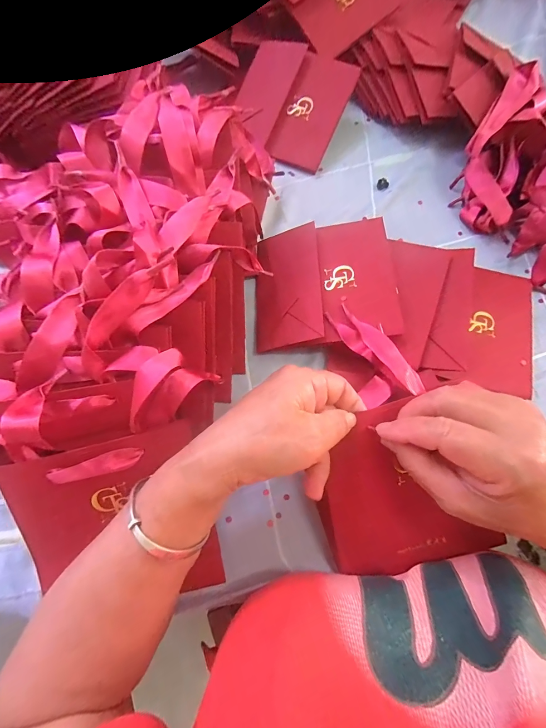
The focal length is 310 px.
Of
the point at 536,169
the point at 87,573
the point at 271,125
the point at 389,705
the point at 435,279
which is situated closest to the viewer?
the point at 389,705

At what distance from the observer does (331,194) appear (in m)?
0.388

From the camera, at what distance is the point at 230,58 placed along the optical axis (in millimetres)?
429

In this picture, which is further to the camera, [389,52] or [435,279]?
[389,52]

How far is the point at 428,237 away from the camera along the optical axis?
36.5cm

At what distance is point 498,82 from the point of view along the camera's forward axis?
373mm

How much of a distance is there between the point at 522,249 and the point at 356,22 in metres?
0.369

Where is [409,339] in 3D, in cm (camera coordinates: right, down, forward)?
(12.5, -2.2, 28.4)

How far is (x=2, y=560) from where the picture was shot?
259 mm

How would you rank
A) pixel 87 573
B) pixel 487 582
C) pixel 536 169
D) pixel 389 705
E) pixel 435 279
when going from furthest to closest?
pixel 536 169 > pixel 435 279 > pixel 487 582 > pixel 87 573 > pixel 389 705

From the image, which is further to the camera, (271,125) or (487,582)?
(271,125)

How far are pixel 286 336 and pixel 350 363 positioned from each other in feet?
0.221

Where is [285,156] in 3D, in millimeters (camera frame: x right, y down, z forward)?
(16, -268, 402)

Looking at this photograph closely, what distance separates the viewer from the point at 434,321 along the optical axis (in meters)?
0.295

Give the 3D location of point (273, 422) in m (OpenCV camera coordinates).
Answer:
(0.000, 0.034, 0.179)

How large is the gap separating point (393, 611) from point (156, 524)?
156mm

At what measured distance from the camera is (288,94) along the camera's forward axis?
0.398 m

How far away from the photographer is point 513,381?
0.288 m

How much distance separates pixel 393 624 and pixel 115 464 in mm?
207

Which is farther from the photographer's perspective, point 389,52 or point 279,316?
point 389,52

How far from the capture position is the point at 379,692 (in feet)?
0.512

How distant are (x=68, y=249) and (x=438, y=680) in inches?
14.58

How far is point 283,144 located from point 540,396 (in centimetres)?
42.0
